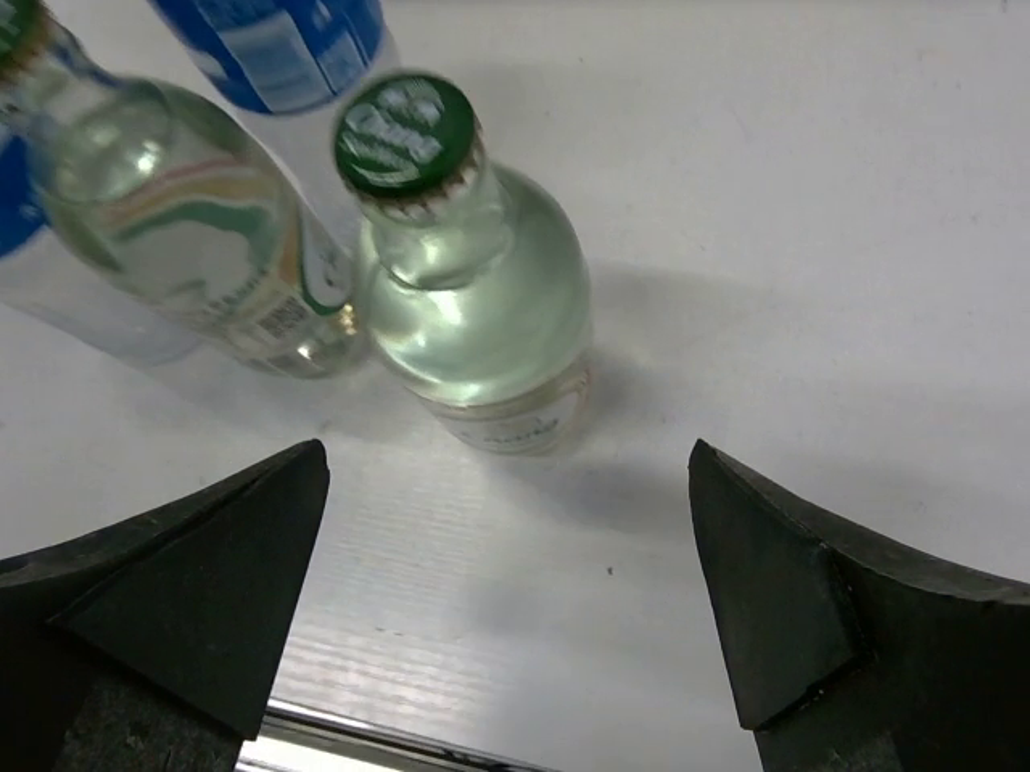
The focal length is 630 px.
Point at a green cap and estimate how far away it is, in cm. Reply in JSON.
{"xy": [406, 132], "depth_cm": 11.1}
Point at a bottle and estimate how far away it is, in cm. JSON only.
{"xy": [477, 317], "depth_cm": 14.8}
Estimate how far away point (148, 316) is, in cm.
26.5
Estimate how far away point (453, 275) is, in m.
0.138
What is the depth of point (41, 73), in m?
0.141
